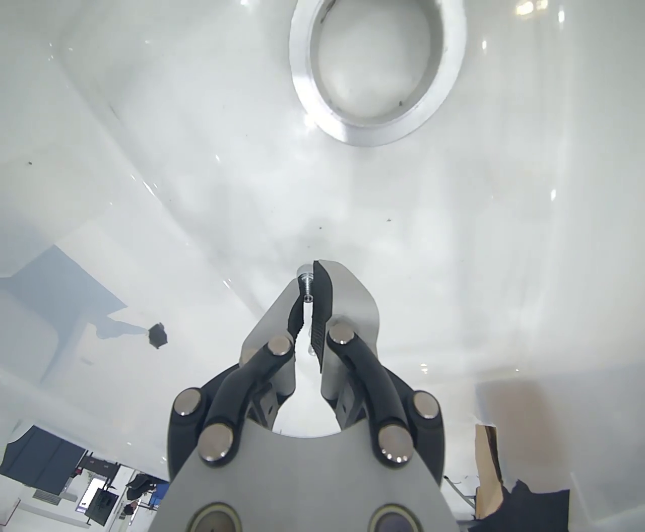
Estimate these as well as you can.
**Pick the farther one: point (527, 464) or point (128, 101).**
point (527, 464)

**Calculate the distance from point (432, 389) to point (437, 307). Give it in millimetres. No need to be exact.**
around 108 millimeters

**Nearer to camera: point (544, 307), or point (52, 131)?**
point (52, 131)

